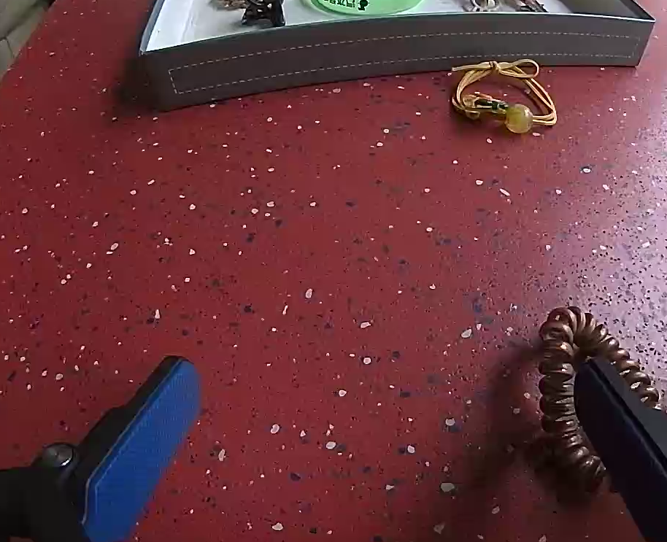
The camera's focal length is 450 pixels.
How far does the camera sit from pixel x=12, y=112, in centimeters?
24 cm
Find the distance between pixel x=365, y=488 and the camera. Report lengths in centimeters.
12 cm
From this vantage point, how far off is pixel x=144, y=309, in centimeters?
16 cm
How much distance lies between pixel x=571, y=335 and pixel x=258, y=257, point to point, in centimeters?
11 cm
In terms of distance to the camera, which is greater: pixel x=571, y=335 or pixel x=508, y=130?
pixel x=508, y=130
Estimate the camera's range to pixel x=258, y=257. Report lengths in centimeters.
16 cm
